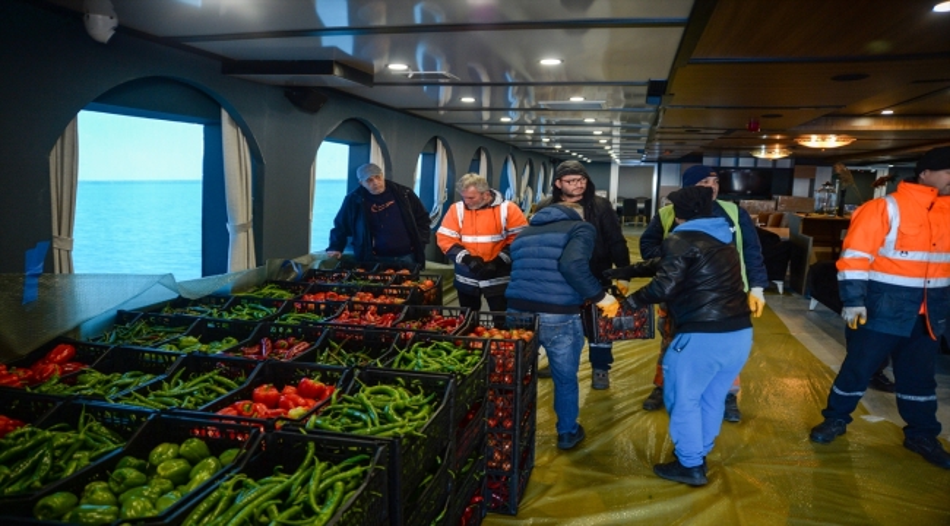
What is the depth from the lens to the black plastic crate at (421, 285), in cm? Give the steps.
Edges: (396, 284), (442, 284)
Physical size parallel to the image plane ≈ 33.4 cm
Apparent size = 442 - 396 = 46 px
Focal length ≈ 620 px
Distance = focal length * physical size / apparent size = 620 * 33.4 / 46 = 450.2 cm
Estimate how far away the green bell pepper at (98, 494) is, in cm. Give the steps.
Edges: (81, 497), (116, 498)
Physical size parallel to the image plane ≈ 8.9 cm
Apparent size = sqrt((116 - 81)^2 + (498 - 497)^2) = 35 px
Distance = focal length * physical size / apparent size = 620 * 8.9 / 35 = 157.7 cm
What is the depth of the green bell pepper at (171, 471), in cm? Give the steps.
Edges: (156, 469), (191, 469)
Physical size parallel to the image plane ≈ 9.7 cm
Apparent size = 191 - 156 = 35 px
Distance = focal length * physical size / apparent size = 620 * 9.7 / 35 = 171.8 cm
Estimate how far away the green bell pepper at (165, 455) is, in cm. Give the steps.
Edges: (148, 459), (179, 445)
Physical size parallel to the image plane ≈ 9.7 cm
Apparent size = sqrt((179 - 148)^2 + (459 - 445)^2) = 34 px
Distance = focal length * physical size / apparent size = 620 * 9.7 / 34 = 176.9 cm
